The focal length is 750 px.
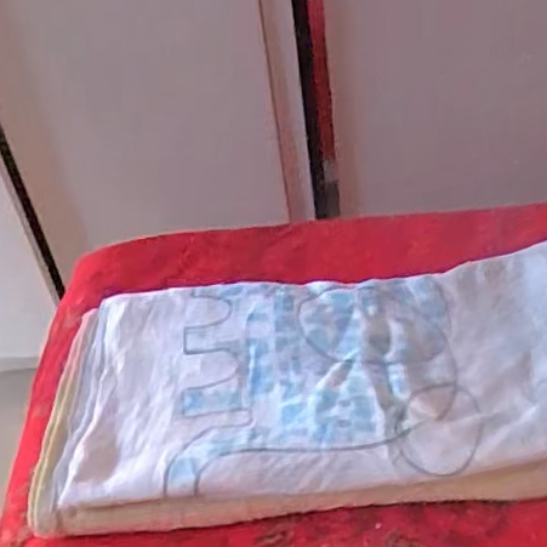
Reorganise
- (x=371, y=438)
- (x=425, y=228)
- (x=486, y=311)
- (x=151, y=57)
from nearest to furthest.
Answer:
(x=371, y=438), (x=486, y=311), (x=425, y=228), (x=151, y=57)

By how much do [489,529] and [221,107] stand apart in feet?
2.720

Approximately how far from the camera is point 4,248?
1.412m

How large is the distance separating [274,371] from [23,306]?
95.7cm

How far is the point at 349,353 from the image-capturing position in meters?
0.622

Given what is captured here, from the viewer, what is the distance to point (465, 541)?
530 millimetres

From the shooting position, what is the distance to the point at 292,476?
54.1 cm

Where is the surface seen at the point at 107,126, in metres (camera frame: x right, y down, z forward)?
(-0.286, -0.253, 1.349)

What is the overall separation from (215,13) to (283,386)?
500 millimetres

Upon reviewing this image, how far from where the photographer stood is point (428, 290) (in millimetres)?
671

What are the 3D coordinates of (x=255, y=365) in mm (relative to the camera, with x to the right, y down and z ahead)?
(-15, 78, 635)

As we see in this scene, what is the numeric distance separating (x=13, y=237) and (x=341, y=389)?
38.61 inches

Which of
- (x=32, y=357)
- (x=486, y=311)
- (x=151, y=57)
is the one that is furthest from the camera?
(x=32, y=357)

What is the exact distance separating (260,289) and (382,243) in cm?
17.8

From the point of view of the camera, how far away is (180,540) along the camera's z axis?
576mm

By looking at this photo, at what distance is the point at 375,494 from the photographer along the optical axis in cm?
55.2

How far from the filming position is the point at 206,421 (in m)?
0.600

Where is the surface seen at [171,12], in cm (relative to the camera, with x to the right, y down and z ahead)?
(-12.1, -31.2, 93.4)

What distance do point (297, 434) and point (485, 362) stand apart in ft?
0.549

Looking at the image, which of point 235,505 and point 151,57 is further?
point 151,57

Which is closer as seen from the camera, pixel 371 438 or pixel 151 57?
pixel 371 438

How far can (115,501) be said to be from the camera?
56.3cm

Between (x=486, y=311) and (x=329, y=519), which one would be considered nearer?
(x=329, y=519)
